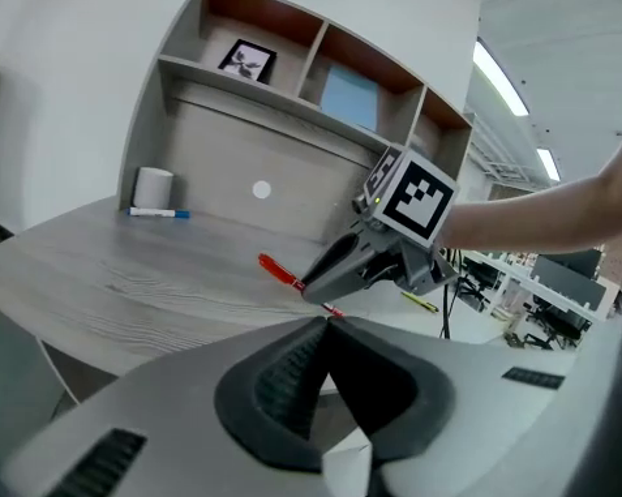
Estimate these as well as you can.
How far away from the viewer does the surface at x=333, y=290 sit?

About 8.0 inches.

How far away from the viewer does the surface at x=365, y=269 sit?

About 7.5 inches.

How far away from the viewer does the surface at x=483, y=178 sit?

About 146.9 inches.

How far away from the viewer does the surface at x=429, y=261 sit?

About 6.7 inches.

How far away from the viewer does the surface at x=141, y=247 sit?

About 10.9 inches.

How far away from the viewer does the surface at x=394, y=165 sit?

About 5.8 inches.

